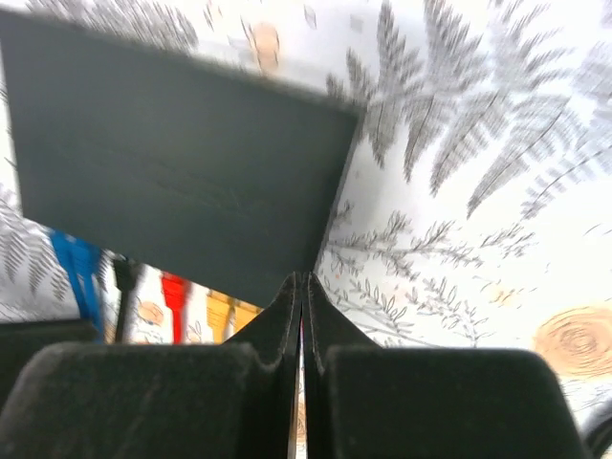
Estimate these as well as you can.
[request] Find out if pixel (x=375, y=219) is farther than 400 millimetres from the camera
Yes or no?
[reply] No.
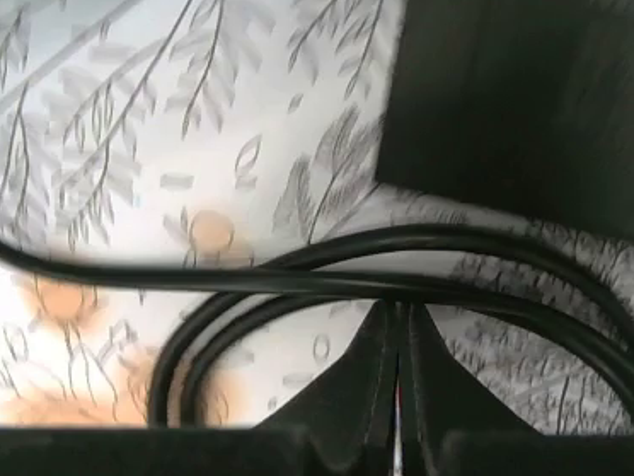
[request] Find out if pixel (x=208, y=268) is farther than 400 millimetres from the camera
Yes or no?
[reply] No.
